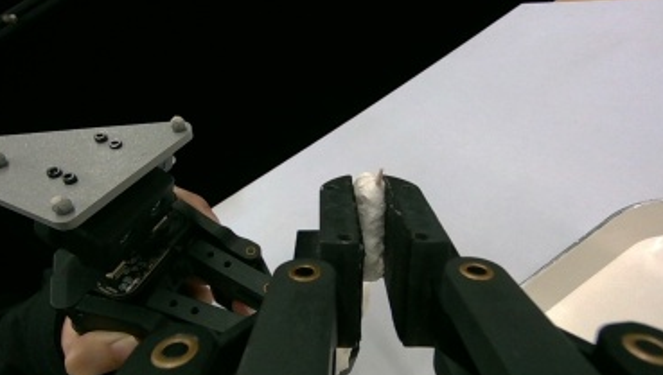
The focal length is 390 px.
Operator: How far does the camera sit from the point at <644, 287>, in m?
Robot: 0.174 m.
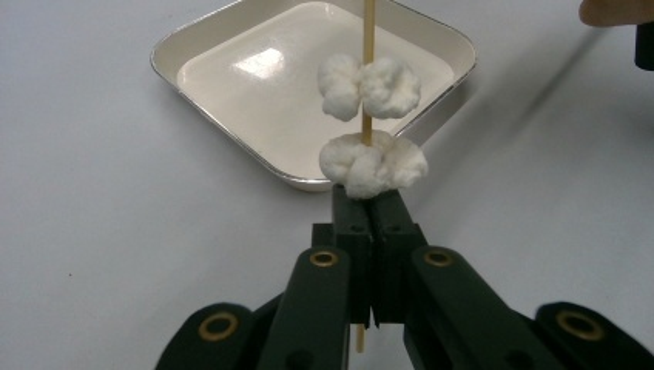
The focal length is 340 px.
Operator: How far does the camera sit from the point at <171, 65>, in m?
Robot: 0.201 m.
